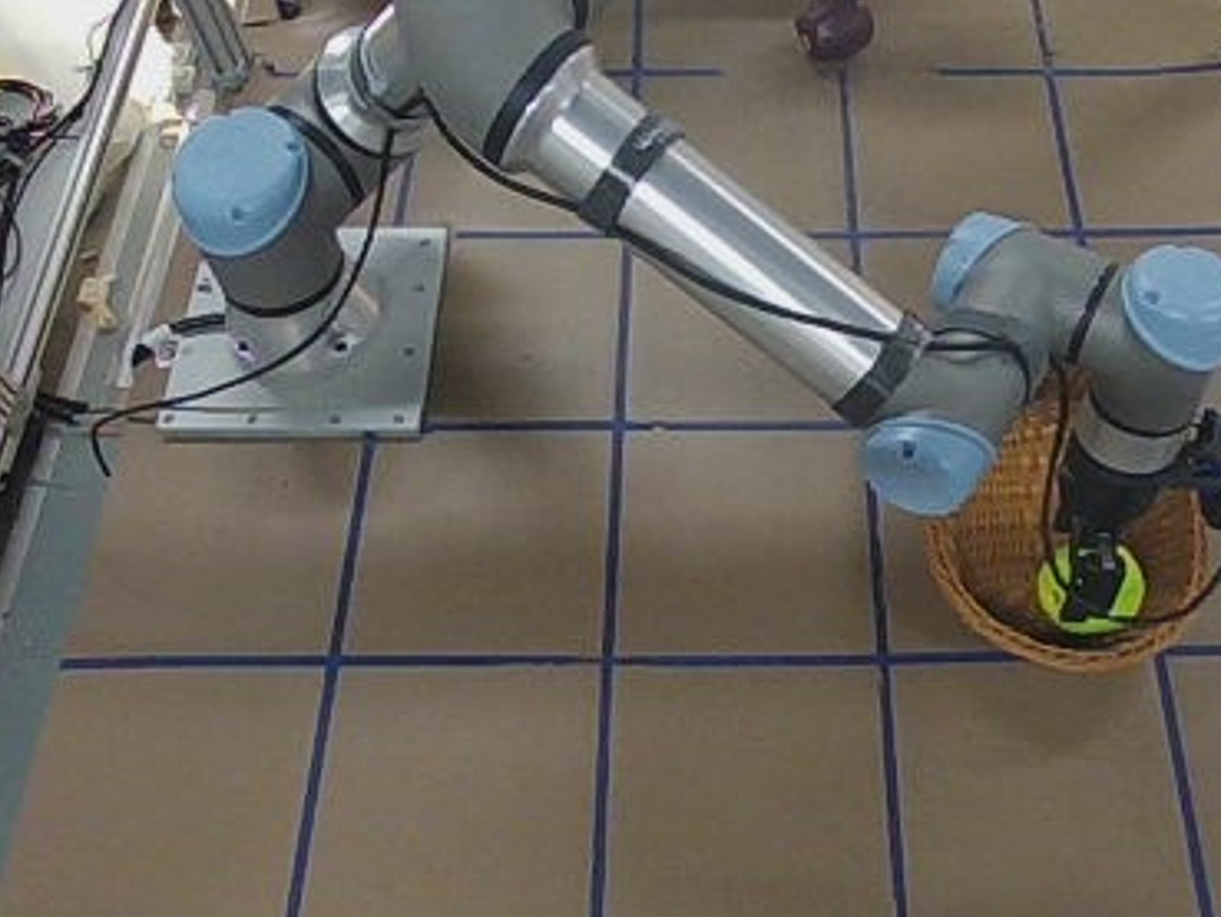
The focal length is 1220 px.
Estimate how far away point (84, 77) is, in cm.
234.0
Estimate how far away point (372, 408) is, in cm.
118.1
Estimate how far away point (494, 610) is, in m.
1.09
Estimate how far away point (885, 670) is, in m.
1.06
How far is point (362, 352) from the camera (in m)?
1.20
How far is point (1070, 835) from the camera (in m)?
0.99
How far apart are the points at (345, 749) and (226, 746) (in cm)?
10.0
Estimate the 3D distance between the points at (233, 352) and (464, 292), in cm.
23.3
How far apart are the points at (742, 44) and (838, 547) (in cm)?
67.1
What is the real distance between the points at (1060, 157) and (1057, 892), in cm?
79.2
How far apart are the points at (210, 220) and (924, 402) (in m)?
0.65
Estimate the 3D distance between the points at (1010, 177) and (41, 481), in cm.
169.5
